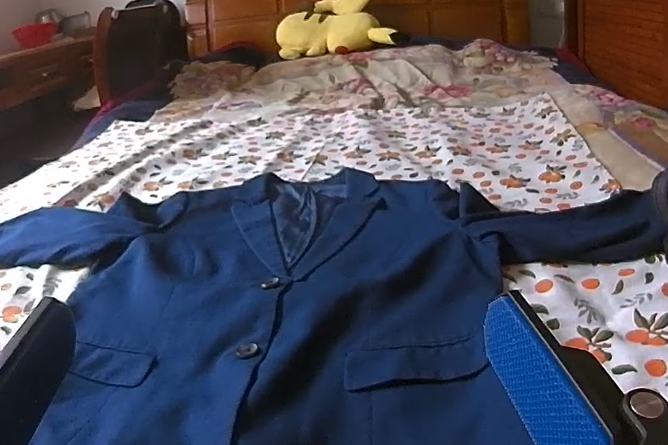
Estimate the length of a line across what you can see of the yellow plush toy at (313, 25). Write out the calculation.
Actual size: about 38.1 cm
Endpoints: (276, 34), (370, 14)
Size in pixels = sqrt((370 - 276)^2 + (34 - 14)^2) = 96 px
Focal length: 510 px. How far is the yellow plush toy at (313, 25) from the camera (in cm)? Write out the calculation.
Depth = focal length * actual size / size in pixels = 510 * 38.1 / 96 = 202.4 cm
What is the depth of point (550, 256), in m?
0.515
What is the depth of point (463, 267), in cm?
51.2
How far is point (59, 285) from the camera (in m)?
0.594
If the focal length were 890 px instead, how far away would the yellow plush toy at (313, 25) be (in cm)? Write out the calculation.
Depth = focal length * actual size / size in pixels = 890 * 38.1 / 96 = 353.2 cm
